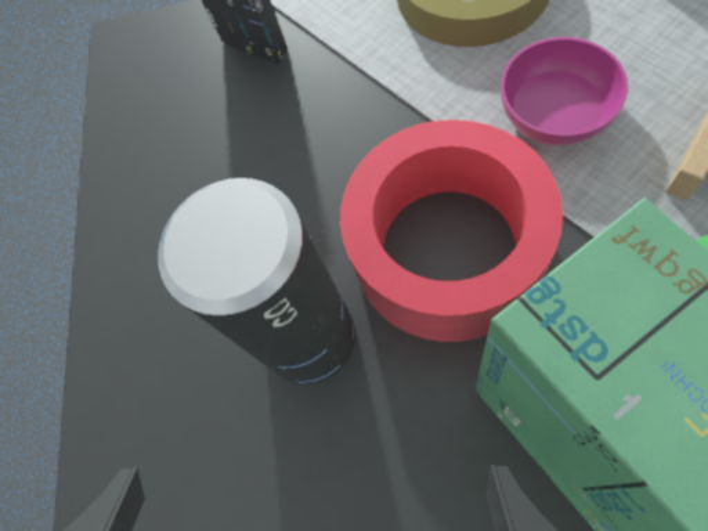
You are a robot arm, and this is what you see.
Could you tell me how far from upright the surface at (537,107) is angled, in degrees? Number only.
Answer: 90
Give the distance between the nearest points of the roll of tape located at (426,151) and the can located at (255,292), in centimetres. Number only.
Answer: 1.3
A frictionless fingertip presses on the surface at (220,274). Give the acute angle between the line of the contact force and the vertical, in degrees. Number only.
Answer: 0
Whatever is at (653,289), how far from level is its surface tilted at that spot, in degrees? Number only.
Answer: 0
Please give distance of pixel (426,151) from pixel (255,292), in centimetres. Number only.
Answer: 15.0
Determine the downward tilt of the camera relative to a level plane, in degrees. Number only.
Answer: 66
